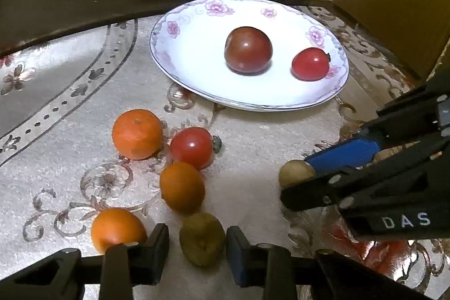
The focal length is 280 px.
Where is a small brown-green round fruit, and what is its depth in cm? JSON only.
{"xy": [202, 232], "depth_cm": 14.8}
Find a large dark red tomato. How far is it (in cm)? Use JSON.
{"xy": [248, 48], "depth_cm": 21.4}
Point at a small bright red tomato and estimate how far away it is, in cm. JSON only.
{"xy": [310, 64], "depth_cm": 21.8}
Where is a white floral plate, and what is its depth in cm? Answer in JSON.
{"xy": [187, 40], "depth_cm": 25.9}
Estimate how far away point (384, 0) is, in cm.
56.1
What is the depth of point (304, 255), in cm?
16.1
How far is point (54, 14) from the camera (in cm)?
25.2
